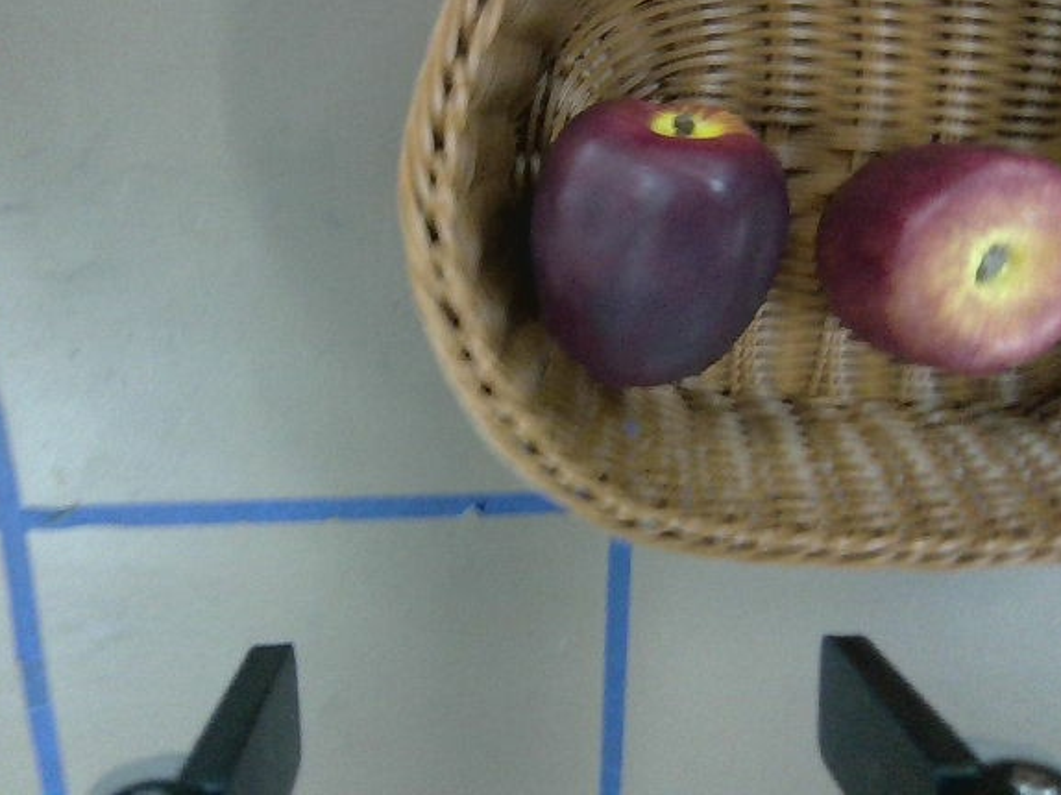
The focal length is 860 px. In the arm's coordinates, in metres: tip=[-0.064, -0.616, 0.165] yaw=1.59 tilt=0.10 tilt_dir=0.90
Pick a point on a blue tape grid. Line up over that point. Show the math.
Blue tape grid: at (12, 522)
Going straight down, the gripper lands at: (486, 424)
Gap right in the picture ≈ -0.181 m
Gap up in the picture ≈ -0.031 m
Picture right, in the arm's axes = (cos(yaw), sin(yaw)) = (cos(1.59), sin(1.59)) = (-0.019, 1.000)
Picture up, in the arm's axes = (-sin(yaw), cos(yaw)) = (-1.000, -0.019)
Move = gap right × picture right + gap up × picture up = -0.181 × (-0.019, 1.000) + (-0.031) × (-1.000, -0.019) = (0.034, -0.180) m
Goal = tip + move = (-0.064, -0.616) + (0.034, -0.180) = (-0.030, -0.796) m
Length of the move = √(0.034² + (-0.180)²) = 0.183 m
Lined up before moving (within 0.02 m)? 0.183 ≥ 0.02, so no
